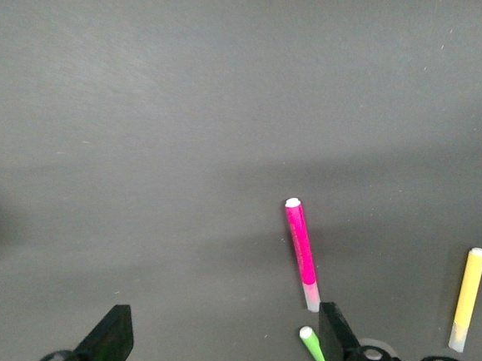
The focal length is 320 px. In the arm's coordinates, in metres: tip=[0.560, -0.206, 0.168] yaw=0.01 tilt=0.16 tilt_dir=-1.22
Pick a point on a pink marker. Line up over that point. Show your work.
Pink marker: at (293, 207)
Spot straight below the gripper: (227, 223)
Offset right in the picture ≈ 0.066 m
Offset up in the picture ≈ 0.017 m
Picture right, in the arm's axes = (cos(yaw), sin(yaw)) = (cos(0.01), sin(0.01)) = (1.000, 0.010)
Picture up, in the arm's axes = (-sin(yaw), cos(yaw)) = (-0.010, 1.000)
Move = offset right · picture right + offset up · picture up = 0.066 · (1.000, 0.010) + 0.017 · (-0.010, 1.000) = (0.066, 0.018) m
Target = tip + move = (0.560, -0.206) + (0.066, 0.018) = (0.626, -0.188) m
Length of the move = √(0.066² + 0.018²) = 0.068 m
Lined up to begin with (within 0.02 m)? 0.068 ≥ 0.02, so no
